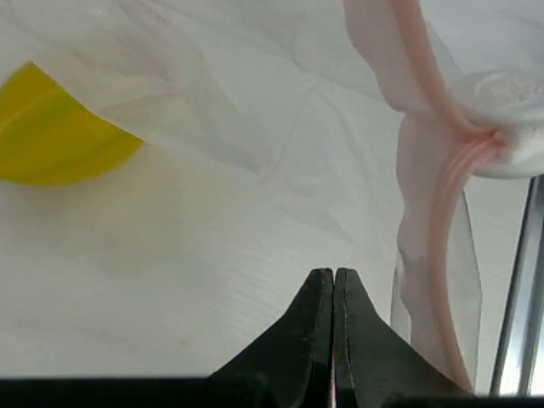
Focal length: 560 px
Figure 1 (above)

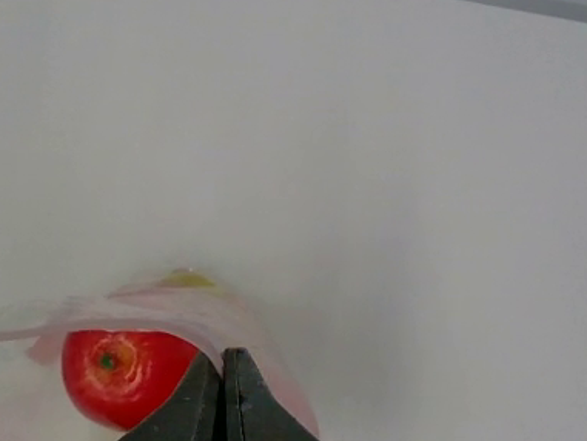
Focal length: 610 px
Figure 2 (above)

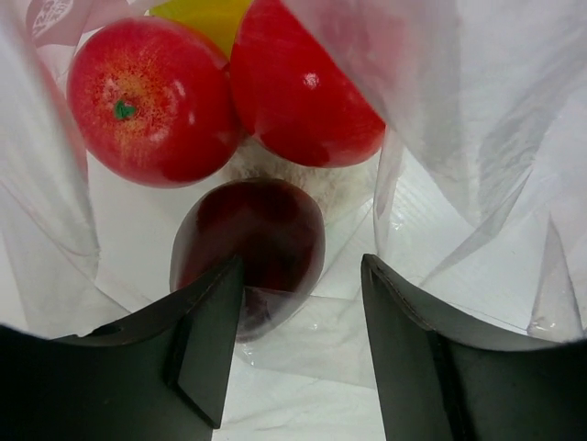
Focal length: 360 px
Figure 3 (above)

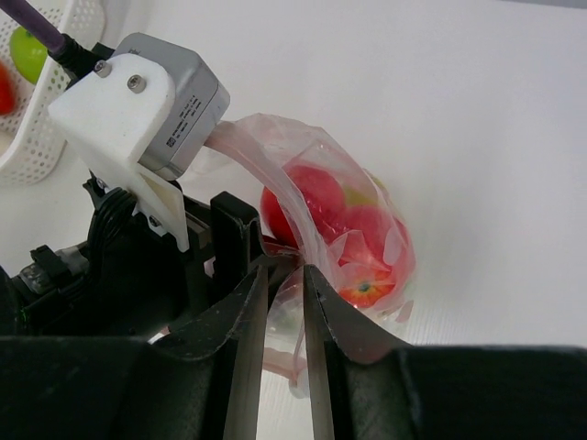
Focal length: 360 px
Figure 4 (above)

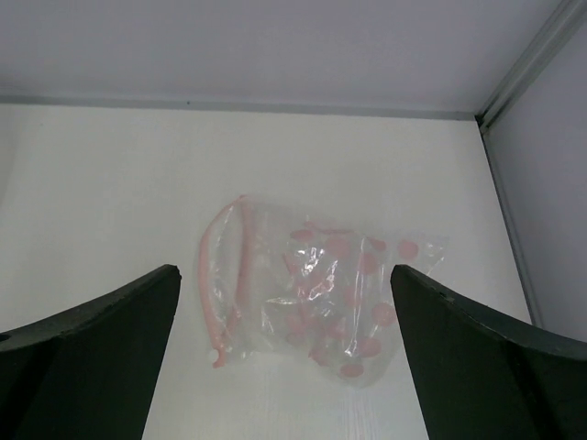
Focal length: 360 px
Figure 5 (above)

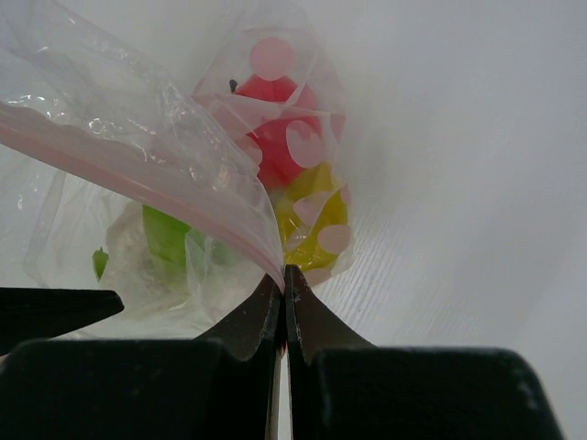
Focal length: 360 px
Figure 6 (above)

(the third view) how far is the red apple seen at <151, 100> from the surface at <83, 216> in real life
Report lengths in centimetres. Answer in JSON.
{"answer_cm": 16.4}
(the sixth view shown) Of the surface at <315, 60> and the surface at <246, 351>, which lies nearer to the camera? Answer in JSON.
{"answer": "surface at <246, 351>"}
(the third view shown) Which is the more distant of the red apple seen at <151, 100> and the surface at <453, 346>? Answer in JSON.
{"answer": "red apple seen at <151, 100>"}
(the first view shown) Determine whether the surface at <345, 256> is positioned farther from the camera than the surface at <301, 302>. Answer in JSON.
{"answer": true}
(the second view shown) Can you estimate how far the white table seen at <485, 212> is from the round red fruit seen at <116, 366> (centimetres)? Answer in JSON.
{"answer_cm": 34.6}
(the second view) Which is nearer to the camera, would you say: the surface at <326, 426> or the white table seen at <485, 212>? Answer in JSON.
{"answer": "surface at <326, 426>"}
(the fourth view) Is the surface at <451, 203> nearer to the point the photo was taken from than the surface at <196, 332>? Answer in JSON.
{"answer": false}
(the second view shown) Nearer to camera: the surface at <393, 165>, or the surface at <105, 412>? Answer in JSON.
{"answer": "surface at <105, 412>"}
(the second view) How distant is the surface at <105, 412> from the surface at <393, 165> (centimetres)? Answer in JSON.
{"answer_cm": 32.4}
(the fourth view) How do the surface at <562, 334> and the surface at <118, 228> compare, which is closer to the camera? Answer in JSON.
{"answer": "surface at <118, 228>"}
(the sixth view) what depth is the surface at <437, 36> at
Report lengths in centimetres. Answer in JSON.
{"answer_cm": 29.1}
